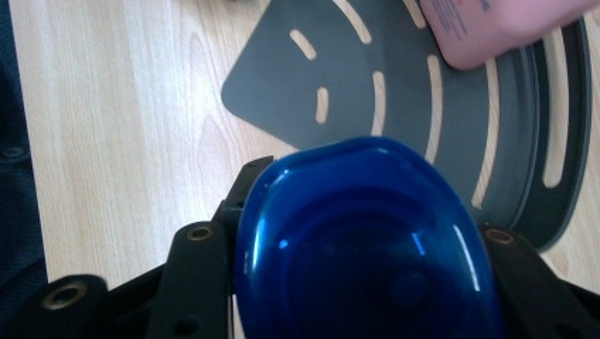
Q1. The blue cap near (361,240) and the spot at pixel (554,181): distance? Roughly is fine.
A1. About 199 mm

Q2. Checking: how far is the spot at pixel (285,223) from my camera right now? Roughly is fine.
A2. About 68 mm

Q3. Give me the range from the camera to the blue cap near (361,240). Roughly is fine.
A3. About 67 mm

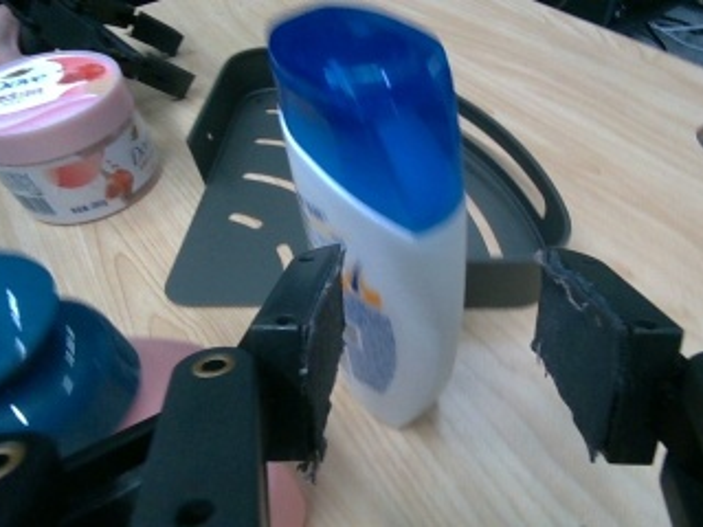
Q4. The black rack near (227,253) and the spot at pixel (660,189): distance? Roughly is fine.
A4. About 283 mm

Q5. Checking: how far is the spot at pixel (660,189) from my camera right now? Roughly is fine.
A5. About 299 mm

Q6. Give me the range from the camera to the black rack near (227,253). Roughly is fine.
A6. About 298 mm

